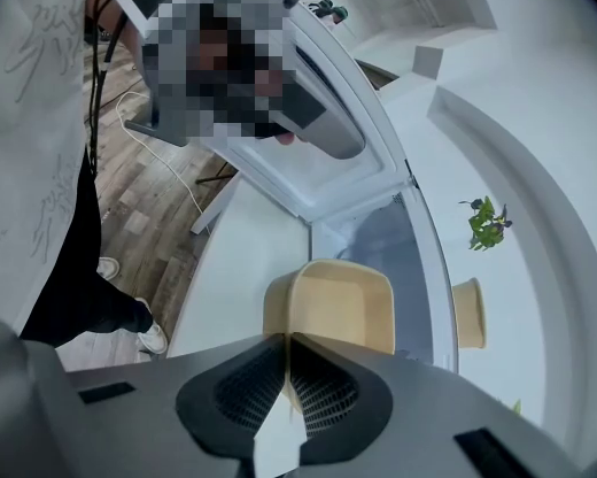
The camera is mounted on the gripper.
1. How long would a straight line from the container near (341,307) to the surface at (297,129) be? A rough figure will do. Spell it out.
fifteen centimetres
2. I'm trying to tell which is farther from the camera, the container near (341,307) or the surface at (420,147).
the surface at (420,147)
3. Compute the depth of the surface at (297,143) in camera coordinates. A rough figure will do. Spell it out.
twenty-six centimetres
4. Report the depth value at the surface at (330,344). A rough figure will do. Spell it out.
nine centimetres
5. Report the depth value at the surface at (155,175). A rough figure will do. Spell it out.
seventy-seven centimetres
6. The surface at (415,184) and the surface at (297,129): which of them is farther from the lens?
the surface at (415,184)
